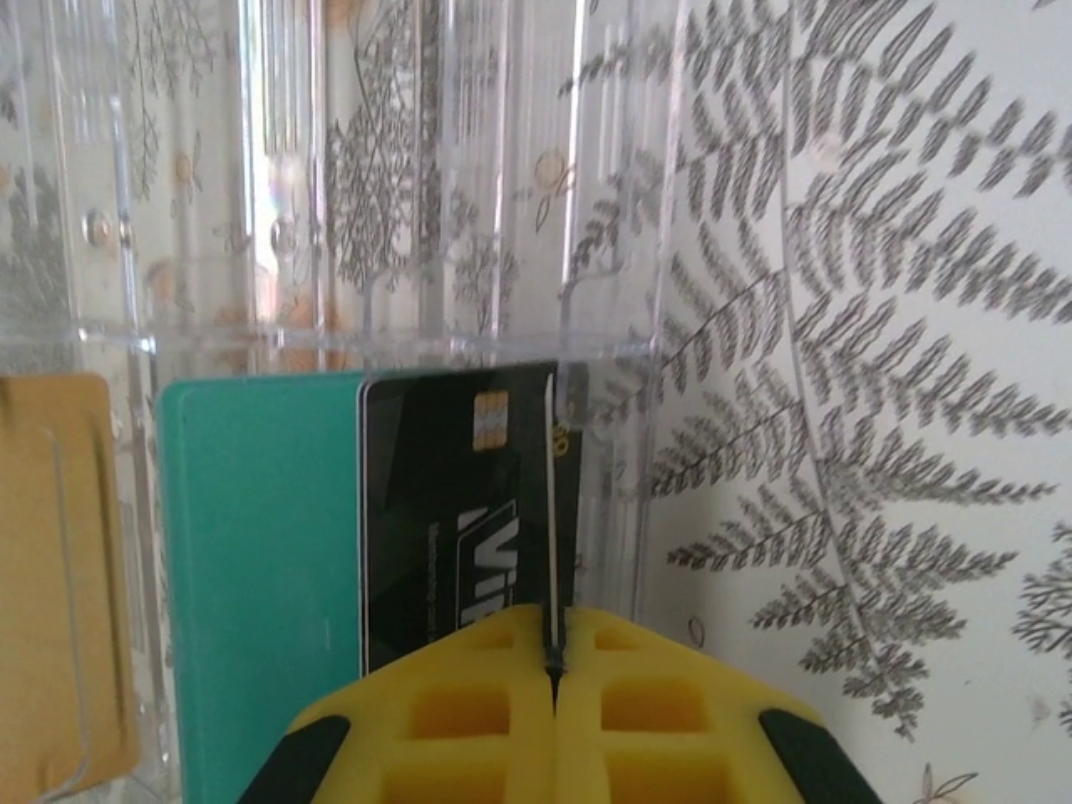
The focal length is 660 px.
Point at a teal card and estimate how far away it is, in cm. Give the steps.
Pixel: (260, 570)
Edge pixels: (170, 588), (359, 588)
Span in pixels = 359 - 170 = 189 px
Real span ~ 3.1 cm
Distance = focal length * real span / span in pixels = 660 * 3.1 / 189 = 10.8 cm
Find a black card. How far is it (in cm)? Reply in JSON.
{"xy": [461, 503], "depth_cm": 12.5}
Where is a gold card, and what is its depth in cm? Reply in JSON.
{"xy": [59, 587], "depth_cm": 12.4}
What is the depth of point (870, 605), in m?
0.12
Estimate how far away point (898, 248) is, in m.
0.11
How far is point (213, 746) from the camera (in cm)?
11.5
